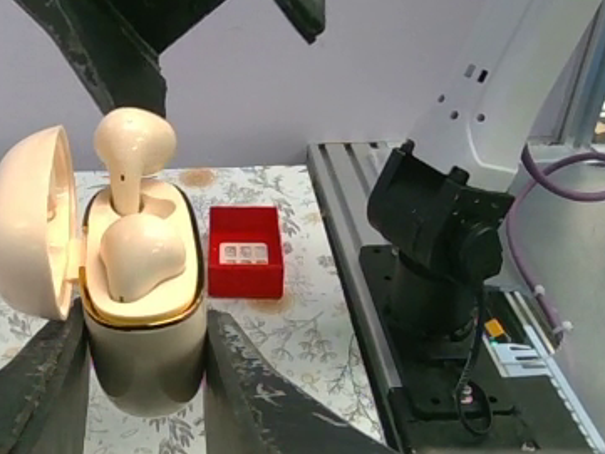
[request] I need to know: is the spot at pixel (542,352) over 30 cm from the camera? Answer yes or no.
[reply] Yes.
[request] I need to know: is the spot at pixel (513,272) over 30 cm from the camera? Answer yes or no.
[reply] Yes.
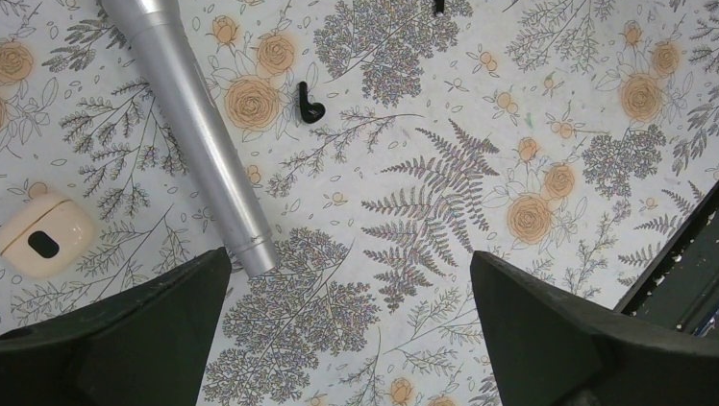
[request] I need to know: is the spot at pixel (464,356) over 20 cm from the camera? Answer yes or no.
[reply] Yes.
[request] I need to know: is the spot at pixel (698,333) over 61 cm from the camera? Answer yes or no.
[reply] No.
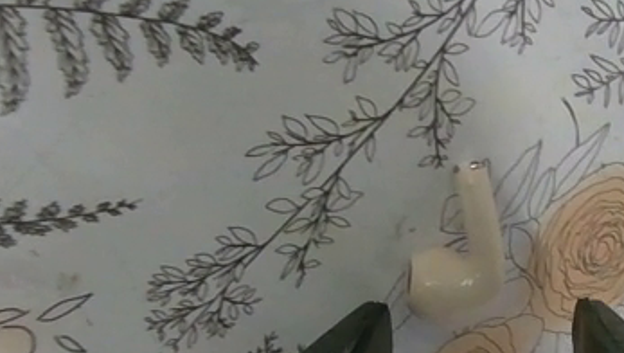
[request] I need to know: is the spot at pixel (126,6) over 20 cm from the camera? Answer yes or no.
[reply] No.
[request] I need to know: is the spot at pixel (511,67) over 6 cm from the camera? Answer yes or no.
[reply] Yes.
